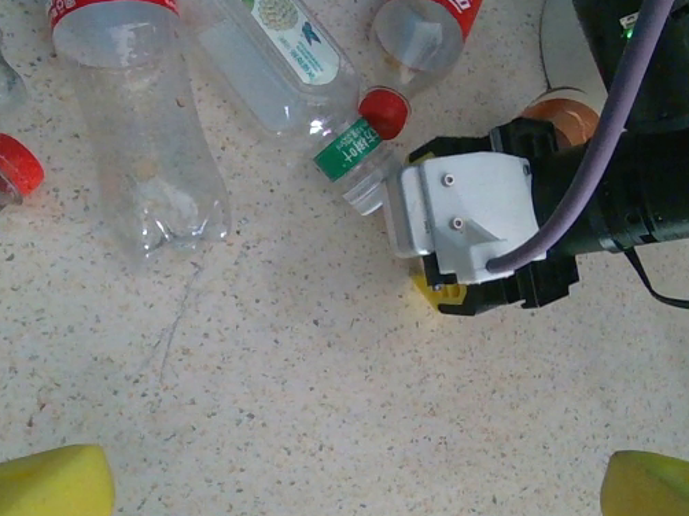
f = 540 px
Advance the TCP 20cm along its approach direction: would it remain short of the red cap located at [384, 109]?
yes
How far is the leaf-print label located at [284, 21] from the end of the gripper fingers (centimeters)?
It's 26.2cm.
Find the gripper-frame vertical offset from the pointing axis to the red cap located at [384, 109]. [centimeters]
1.8cm up relative to the gripper axis.
how far left or right do the fingers have to go to be in line with the red cap located at [384, 109]
[centimeters]
1.7cm right, approximately.
